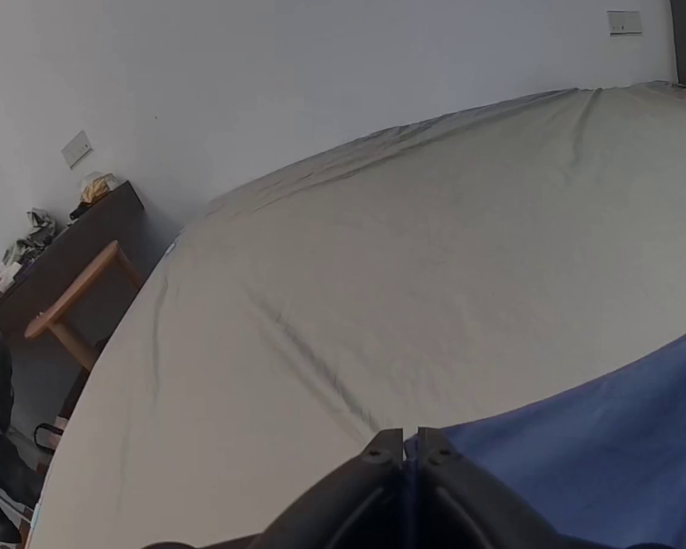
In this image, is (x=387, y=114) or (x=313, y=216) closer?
(x=313, y=216)

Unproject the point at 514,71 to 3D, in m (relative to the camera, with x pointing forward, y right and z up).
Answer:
(0.923, 0.546, 0.706)

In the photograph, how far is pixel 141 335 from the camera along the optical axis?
62.4cm

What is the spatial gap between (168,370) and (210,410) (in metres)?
0.150

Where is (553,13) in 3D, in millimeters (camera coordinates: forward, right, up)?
(777, 654, 910)

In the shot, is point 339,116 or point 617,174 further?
point 339,116

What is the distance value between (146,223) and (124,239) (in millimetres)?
206

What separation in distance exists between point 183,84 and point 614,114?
1.350 m

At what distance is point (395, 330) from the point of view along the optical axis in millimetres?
374

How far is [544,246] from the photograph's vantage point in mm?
380

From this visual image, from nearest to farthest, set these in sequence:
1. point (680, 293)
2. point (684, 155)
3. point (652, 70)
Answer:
point (680, 293) < point (684, 155) < point (652, 70)

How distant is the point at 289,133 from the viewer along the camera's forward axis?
43.86 inches

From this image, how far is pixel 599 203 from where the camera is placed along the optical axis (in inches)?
15.69

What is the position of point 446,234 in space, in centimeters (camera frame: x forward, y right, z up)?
(47.9, 15.0, 5.9)

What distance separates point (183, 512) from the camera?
28.4 centimetres

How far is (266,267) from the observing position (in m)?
0.616

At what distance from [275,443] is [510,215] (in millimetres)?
433

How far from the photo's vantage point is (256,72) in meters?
0.992

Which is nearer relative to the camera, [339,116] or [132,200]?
[339,116]

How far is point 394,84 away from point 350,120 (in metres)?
0.189

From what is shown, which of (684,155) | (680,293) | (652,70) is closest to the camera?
(680,293)

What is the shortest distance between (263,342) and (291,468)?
19.4 cm

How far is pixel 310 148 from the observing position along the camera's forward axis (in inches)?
45.09
